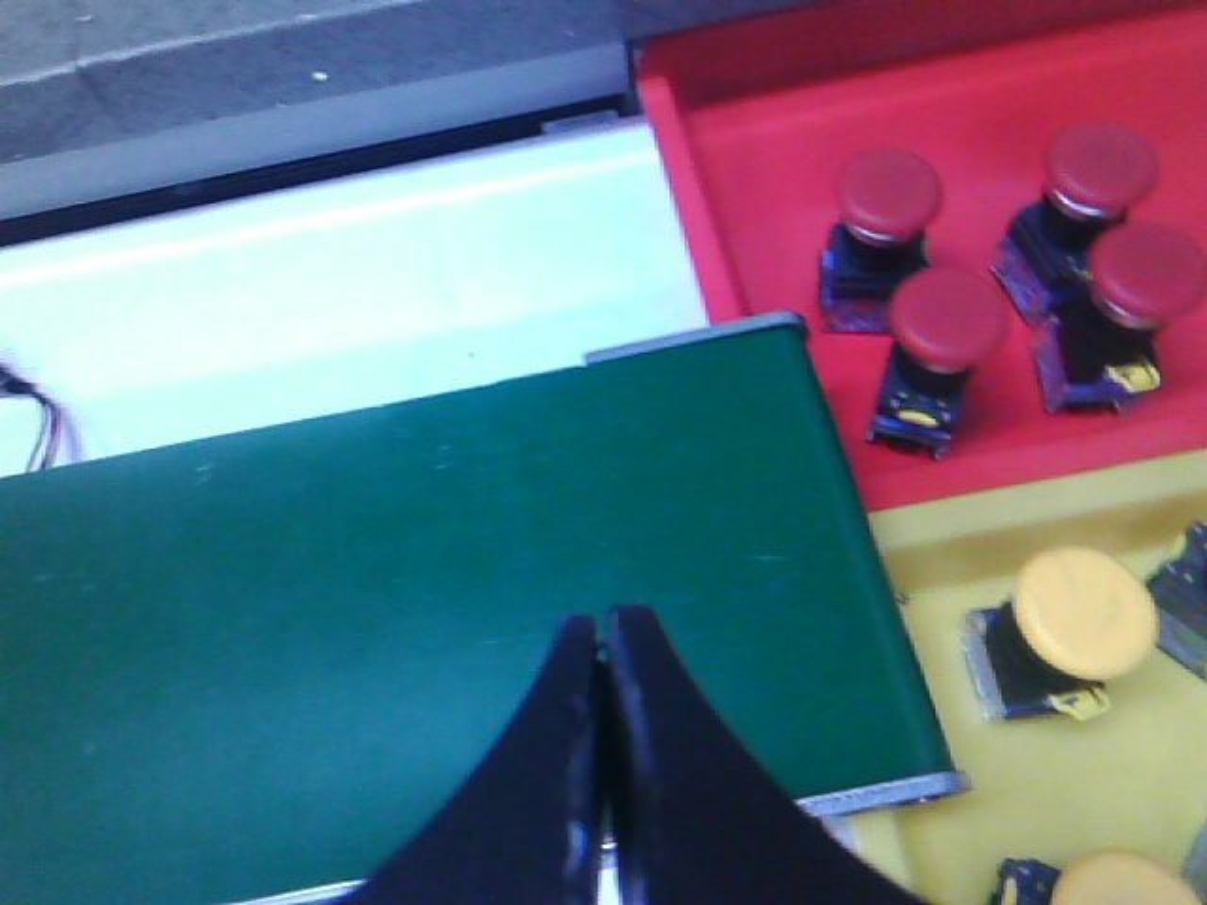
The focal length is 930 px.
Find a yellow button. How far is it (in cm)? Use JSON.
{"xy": [1083, 613], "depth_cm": 26.4}
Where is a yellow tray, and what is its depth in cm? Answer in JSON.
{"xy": [1066, 790], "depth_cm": 31.1}
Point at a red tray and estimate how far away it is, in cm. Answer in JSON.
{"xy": [760, 104], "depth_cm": 45.6}
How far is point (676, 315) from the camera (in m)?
0.410
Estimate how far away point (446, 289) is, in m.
0.425
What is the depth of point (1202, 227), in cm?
40.4
